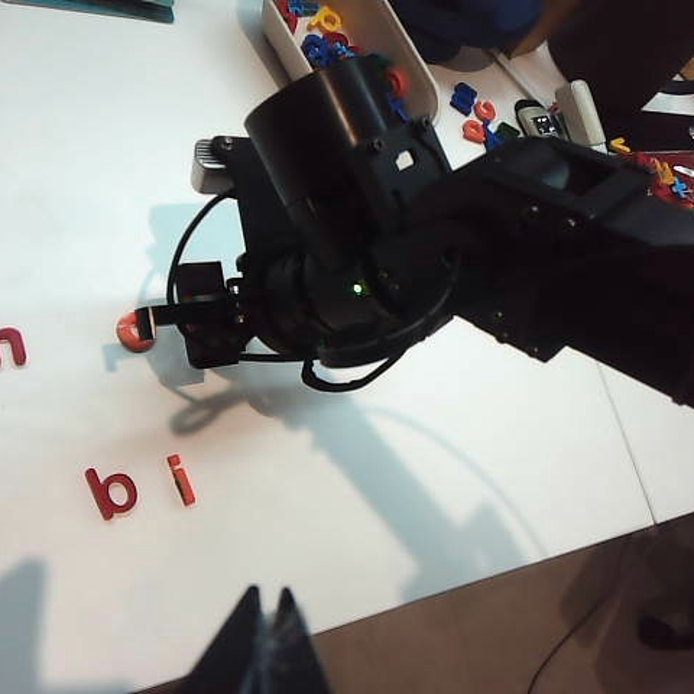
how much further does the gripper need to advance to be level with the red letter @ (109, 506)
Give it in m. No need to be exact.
0.23 meters
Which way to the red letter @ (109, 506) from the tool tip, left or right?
Left
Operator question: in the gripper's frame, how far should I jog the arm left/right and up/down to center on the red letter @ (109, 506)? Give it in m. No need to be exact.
Left: 0.12 meters and down: 0.19 meters
